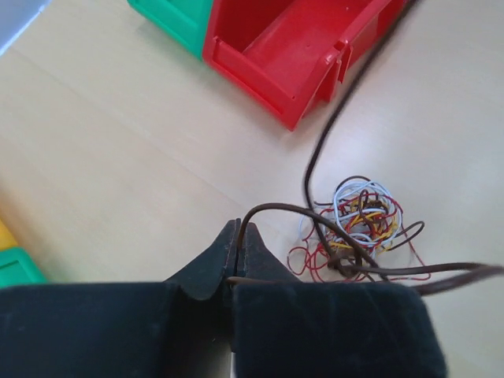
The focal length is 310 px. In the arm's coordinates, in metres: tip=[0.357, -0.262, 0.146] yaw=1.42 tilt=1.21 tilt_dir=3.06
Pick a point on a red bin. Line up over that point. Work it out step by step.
Red bin: at (287, 50)
Going straight down, the gripper lands at: (273, 256)
Error right in the picture ≈ 0.021 m
Error up in the picture ≈ 0.208 m
Picture right, in the arm's axes = (cos(yaw), sin(yaw)) = (cos(1.42), sin(1.42)) = (0.150, 0.989)
Picture up, in the arm's axes = (-sin(yaw), cos(yaw)) = (-0.989, 0.150)
Move = error right · picture right + error up · picture up = 0.021 · (0.150, 0.989) + 0.208 · (-0.989, 0.150) = (-0.203, 0.052) m
New position = tip + move = (0.357, -0.262) + (-0.203, 0.052) = (0.154, -0.210) m
Distance to move = √((-0.203)² + 0.052²) = 0.210 m
Lined up before moving (within 0.02 m)? 0.210 ≥ 0.02, so no
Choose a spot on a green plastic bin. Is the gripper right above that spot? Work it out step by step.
Green plastic bin: at (183, 19)
Going straight down, the gripper lands at: (273, 256)
Error right in the picture ≈ -0.076 m
Error up in the picture ≈ 0.221 m
Picture right, in the arm's axes = (cos(yaw), sin(yaw)) = (cos(1.42), sin(1.42)) = (0.150, 0.989)
Picture up, in the arm's axes = (-sin(yaw), cos(yaw)) = (-0.989, 0.150)
Move = error right · picture right + error up · picture up = -0.076 · (0.150, 0.989) + 0.221 · (-0.989, 0.150) = (-0.230, -0.042) m
New position = tip + move = (0.357, -0.262) + (-0.230, -0.042) = (0.127, -0.304) m
Distance to move = √((-0.230)² + (-0.042)²) = 0.234 m
Lined up (within 0.02 m)? 0.234 ≥ 0.02, so no
